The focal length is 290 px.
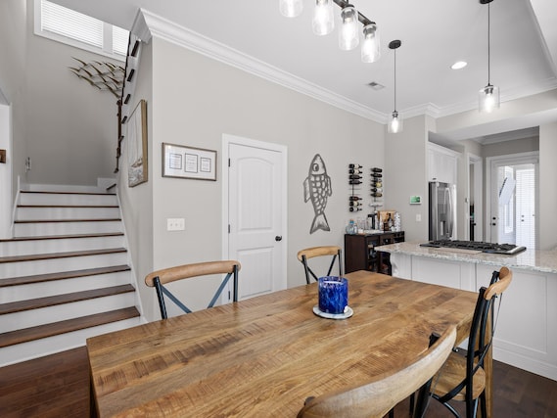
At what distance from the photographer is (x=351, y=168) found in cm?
421

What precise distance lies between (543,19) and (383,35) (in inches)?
44.5

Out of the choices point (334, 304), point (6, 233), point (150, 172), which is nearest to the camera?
point (334, 304)

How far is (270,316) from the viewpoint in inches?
48.1

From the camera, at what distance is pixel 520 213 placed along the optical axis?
563 cm

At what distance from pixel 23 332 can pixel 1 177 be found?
1.63m

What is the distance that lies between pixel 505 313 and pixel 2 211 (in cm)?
467

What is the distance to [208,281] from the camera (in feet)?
9.18

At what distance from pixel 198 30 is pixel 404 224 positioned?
3.85 meters

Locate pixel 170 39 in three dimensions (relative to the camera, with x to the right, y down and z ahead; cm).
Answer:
(-95, -150, 257)

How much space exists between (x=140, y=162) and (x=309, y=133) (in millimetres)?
2039

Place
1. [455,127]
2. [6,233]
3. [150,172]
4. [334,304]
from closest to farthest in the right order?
[334,304]
[150,172]
[6,233]
[455,127]

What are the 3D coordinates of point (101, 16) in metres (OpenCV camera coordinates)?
(-1.50, -1.63, 2.46)

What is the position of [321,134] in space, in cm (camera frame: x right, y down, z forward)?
(58, -100, 387)

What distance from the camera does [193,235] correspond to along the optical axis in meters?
2.70

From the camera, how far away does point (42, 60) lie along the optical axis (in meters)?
4.97

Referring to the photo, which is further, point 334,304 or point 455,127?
point 455,127

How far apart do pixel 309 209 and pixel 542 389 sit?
8.36 ft

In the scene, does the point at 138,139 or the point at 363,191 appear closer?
the point at 138,139

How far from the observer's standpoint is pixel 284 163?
3419mm

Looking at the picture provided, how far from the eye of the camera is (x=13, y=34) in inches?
136

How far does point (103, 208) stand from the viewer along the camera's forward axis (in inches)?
159

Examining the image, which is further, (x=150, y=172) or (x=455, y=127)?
(x=455, y=127)
